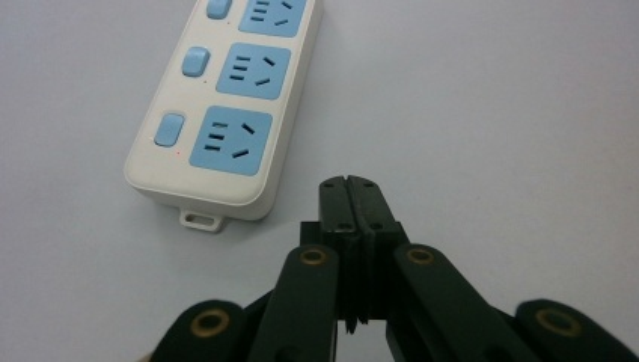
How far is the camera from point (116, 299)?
0.160 m

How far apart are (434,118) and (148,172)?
15.9 cm

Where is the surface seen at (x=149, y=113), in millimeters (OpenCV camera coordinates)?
(-87, -34, 166)

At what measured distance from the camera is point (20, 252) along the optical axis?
0.171 metres

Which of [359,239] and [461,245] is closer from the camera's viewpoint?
[359,239]

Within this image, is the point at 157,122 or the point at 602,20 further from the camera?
the point at 602,20

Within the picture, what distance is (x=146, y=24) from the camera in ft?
0.750

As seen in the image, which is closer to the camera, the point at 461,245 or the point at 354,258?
the point at 354,258

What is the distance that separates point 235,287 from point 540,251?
155 mm

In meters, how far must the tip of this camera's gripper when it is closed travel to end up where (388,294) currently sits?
0.041

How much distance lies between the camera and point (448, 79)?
0.676 feet

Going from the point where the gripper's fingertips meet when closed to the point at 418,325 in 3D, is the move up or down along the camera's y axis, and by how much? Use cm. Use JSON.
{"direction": "down", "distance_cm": 1.9}

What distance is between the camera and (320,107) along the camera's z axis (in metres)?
0.199

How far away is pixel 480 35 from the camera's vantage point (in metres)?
0.219

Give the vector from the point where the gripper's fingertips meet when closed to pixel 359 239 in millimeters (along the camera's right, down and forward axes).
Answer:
(0, 7, -32)

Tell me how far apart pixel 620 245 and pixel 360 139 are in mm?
144

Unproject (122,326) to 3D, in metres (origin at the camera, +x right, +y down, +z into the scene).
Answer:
(-0.094, 0.070, 0.156)

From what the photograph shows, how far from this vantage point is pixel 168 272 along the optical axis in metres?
0.165

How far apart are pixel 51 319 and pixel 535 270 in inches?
9.41

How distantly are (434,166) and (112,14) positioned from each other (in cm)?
24.6

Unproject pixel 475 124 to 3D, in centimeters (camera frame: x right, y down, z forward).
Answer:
(9.2, -3.4, 19.3)

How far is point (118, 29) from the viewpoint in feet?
0.748

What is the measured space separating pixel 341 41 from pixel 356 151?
3.25 inches

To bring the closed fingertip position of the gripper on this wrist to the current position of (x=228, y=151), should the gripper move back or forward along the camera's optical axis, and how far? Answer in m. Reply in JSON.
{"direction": "forward", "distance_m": 0.043}

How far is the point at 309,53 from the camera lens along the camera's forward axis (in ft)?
0.672

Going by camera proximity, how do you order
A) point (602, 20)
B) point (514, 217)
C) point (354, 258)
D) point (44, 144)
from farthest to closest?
point (602, 20) → point (44, 144) → point (514, 217) → point (354, 258)

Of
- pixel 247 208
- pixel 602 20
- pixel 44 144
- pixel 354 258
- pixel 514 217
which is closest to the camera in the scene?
pixel 354 258
